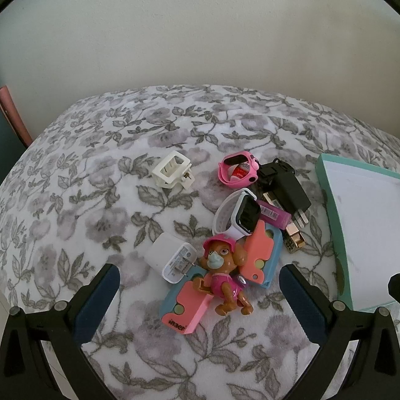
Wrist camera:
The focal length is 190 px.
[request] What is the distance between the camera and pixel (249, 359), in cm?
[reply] around 13.6 cm
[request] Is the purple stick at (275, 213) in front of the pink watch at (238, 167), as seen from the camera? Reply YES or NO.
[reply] YES
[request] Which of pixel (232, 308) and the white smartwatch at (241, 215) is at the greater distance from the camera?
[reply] the white smartwatch at (241, 215)
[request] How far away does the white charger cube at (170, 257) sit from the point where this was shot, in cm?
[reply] around 17.0 cm
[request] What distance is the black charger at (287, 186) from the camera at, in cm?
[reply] around 20.8 cm
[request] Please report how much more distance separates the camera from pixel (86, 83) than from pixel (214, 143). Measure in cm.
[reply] around 25.8 cm
